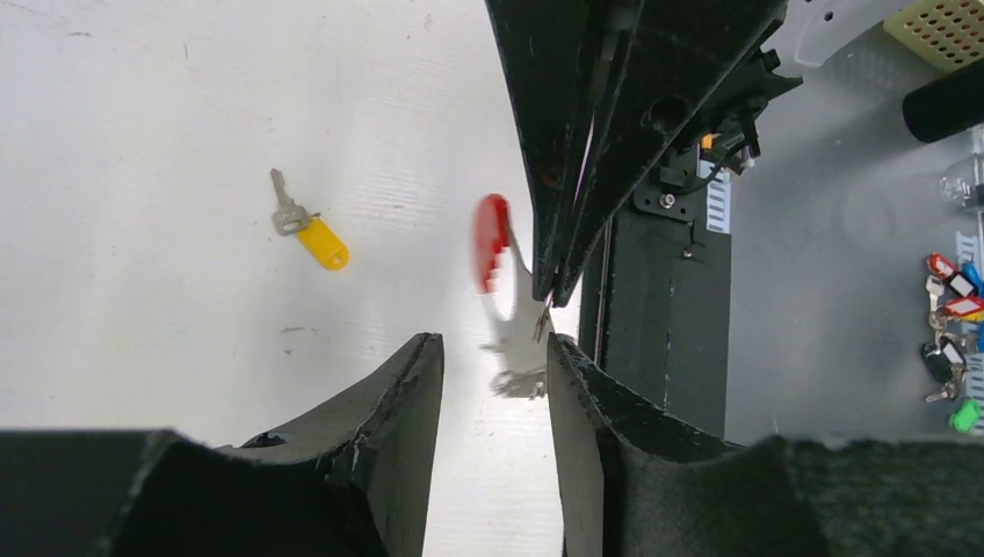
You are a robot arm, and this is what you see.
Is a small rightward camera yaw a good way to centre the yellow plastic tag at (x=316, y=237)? no
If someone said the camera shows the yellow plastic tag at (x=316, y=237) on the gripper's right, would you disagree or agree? disagree
